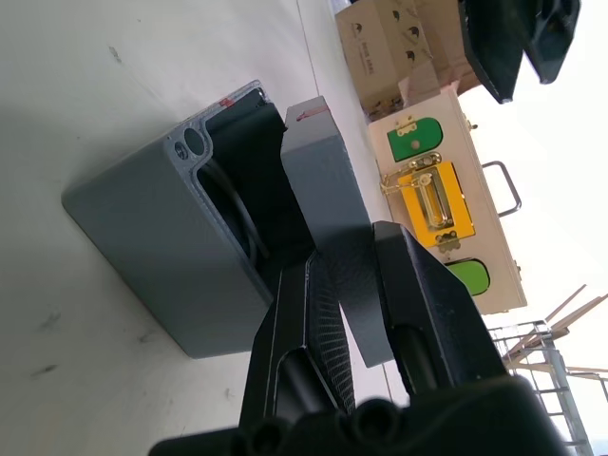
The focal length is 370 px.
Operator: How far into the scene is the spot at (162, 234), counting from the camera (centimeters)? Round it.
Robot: about 10 cm
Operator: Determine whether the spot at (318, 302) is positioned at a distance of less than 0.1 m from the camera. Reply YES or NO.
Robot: YES
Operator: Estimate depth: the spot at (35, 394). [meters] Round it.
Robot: about 0.08 m
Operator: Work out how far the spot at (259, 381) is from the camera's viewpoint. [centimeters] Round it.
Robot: about 6 cm
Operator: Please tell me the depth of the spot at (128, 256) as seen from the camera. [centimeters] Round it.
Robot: about 10 cm
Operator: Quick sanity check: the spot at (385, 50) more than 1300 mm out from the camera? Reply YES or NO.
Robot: NO
